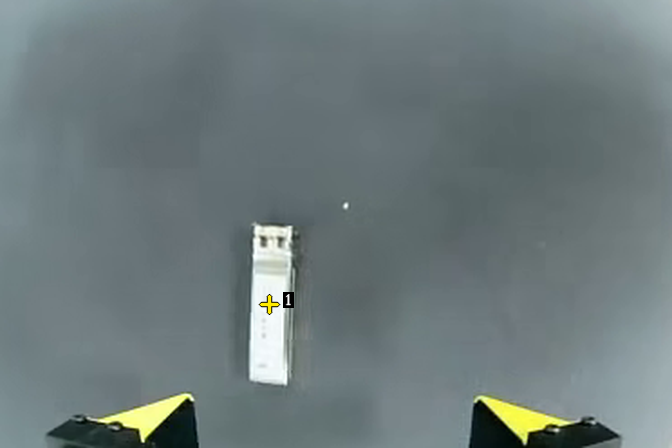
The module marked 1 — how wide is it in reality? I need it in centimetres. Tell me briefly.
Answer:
Something like 1.5 cm.
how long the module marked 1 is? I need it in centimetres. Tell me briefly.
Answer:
Probably 5.6 cm.
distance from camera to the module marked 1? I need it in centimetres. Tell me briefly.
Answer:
12.9 cm.
